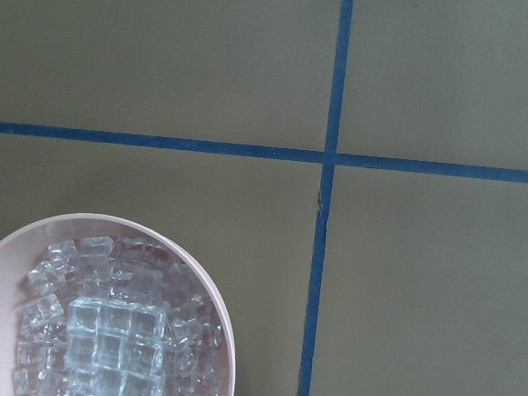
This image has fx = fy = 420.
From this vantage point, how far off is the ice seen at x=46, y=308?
approximately 32.9 cm
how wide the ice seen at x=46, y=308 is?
approximately 1.9 cm
